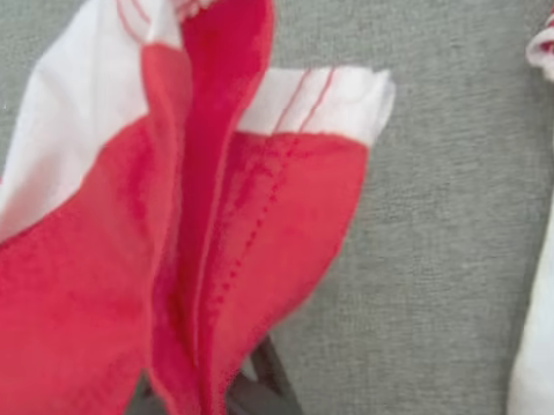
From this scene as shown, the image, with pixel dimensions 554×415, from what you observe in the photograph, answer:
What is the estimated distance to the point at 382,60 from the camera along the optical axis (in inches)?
7.78

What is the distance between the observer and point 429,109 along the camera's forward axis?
0.616 feet

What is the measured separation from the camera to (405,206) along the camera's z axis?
0.176 m

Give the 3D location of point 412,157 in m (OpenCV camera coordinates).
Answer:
(0.040, -0.014, 0.182)

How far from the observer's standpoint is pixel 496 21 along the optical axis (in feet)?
0.647

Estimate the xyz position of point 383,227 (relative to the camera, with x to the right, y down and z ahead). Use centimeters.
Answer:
(3.1, 0.6, 17.5)

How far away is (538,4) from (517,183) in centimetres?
6.3

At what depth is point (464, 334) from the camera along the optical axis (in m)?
0.160

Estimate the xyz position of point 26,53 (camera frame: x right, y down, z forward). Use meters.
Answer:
(-0.102, -0.063, 0.227)

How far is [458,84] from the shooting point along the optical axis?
190 mm

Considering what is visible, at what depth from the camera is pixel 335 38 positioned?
20.4 cm

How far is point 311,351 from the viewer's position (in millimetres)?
163

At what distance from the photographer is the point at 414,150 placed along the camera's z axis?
0.599 ft
